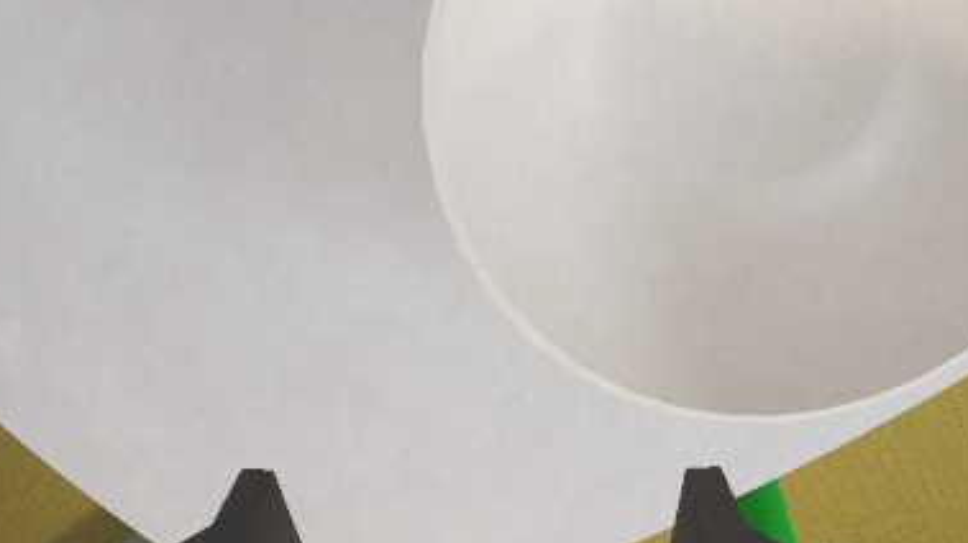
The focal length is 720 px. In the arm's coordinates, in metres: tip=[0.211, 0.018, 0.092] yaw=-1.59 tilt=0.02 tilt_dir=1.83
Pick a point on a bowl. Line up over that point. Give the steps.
Bowl: pixel (777, 65)
Going straight down, the gripper lands at: (502, 217)
Gap right in the image ≈ 0.080 m
Gap up in the image ≈ 0.053 m
Image right, in the arm's axes = (cos(yaw), sin(yaw)) = (cos(-1.59), sin(-1.59)) = (-0.019, -1.000)
Image up, in the arm's axes = (-sin(yaw), cos(yaw)) = (1.000, -0.019)
Move = gap right * image right + gap up * image up = 0.080 * (-0.019, -1.000) + 0.053 * (1.000, -0.019) = (0.051, -0.081) m
New position = tip + move = (0.211, 0.018) + (0.051, -0.081) = (0.262, -0.063) m
Distance to move = sqrt(0.051^2 + (-0.081)^2) = 0.096 m
Lined up before moving (within 0.02 m)? 0.096 >= 0.02, so no
